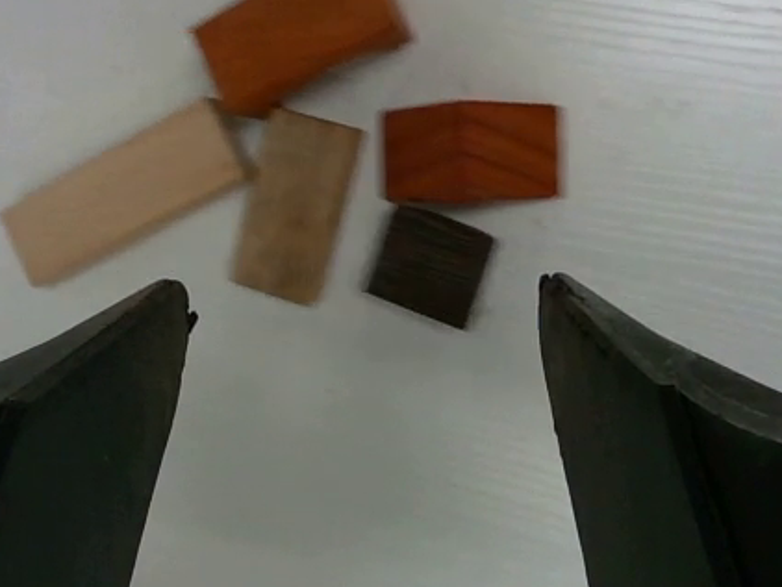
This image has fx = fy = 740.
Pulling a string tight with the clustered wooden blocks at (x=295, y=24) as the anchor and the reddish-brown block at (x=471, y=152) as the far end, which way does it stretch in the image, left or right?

right

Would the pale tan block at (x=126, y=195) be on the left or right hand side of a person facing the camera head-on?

right

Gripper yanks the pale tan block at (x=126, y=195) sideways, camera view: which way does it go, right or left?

right

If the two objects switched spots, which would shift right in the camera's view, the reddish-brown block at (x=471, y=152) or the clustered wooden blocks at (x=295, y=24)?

the clustered wooden blocks

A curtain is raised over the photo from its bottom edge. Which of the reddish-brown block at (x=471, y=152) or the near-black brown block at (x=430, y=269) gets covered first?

the near-black brown block

